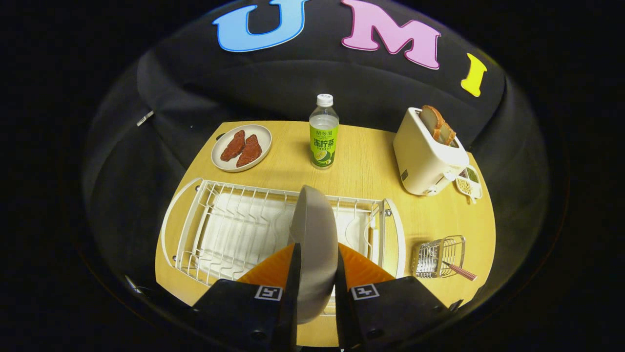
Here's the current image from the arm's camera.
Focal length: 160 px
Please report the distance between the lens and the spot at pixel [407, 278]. 6.5 cm
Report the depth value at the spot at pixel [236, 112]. 52.4 cm
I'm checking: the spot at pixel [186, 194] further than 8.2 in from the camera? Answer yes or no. yes
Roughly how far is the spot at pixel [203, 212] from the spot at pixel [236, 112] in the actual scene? 45.6 cm
